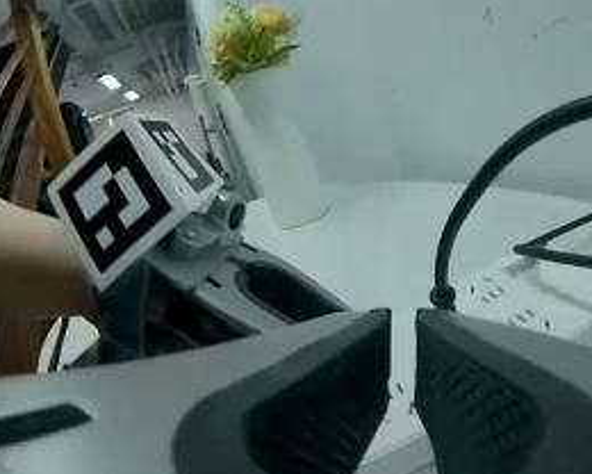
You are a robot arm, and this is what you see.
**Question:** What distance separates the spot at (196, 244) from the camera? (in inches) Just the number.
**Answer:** 7.6

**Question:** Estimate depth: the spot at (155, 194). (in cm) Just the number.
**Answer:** 16.7

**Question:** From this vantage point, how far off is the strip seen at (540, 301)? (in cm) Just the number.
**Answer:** 17.5

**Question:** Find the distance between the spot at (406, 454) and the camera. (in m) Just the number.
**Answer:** 0.157

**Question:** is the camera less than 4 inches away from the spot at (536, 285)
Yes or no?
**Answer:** no

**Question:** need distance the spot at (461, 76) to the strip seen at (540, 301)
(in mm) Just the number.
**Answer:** 331

